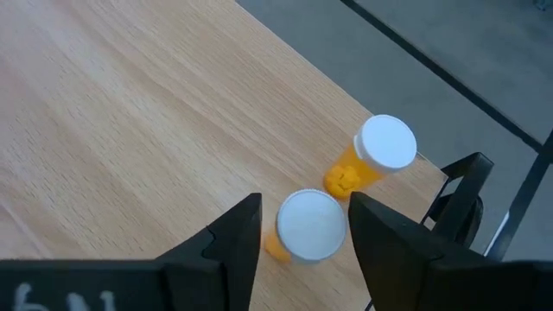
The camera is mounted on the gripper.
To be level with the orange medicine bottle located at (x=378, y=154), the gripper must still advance 19 mm.
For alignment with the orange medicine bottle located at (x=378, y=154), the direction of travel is right.
